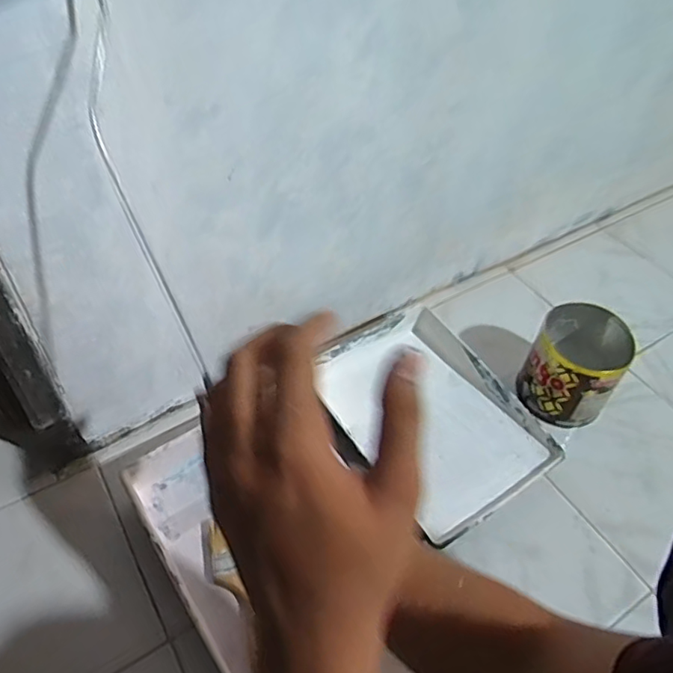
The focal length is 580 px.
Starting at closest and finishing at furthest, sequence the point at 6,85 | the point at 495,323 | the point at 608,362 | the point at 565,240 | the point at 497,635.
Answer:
the point at 497,635 → the point at 6,85 → the point at 608,362 → the point at 495,323 → the point at 565,240

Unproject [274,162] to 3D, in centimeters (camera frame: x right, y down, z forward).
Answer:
(-8.3, -23.5, 78.3)

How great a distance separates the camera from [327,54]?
2.321 feet

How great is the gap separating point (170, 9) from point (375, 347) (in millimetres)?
643

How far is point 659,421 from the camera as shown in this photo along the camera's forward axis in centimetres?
111.5

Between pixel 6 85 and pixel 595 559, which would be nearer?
pixel 6 85

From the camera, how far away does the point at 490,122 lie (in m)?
1.060

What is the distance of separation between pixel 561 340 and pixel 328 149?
0.590 metres

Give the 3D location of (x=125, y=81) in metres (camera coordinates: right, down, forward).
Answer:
(-0.218, -0.262, 0.596)

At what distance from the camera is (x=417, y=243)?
1.120 metres

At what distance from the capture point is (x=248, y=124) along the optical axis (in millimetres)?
719

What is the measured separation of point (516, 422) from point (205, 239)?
60.3 cm

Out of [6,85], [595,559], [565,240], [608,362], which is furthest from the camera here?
[565,240]

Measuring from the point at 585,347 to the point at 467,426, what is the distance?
28.7cm

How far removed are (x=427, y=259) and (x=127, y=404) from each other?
62.9 centimetres

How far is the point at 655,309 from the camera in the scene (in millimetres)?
1398

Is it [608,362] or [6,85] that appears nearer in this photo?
[6,85]

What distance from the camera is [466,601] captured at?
449 mm

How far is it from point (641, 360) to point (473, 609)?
929 millimetres

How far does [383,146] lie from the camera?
898mm

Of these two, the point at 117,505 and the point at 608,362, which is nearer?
the point at 117,505

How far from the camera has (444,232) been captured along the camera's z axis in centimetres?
115.2

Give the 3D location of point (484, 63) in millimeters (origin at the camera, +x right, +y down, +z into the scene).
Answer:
(229, -422, 895)
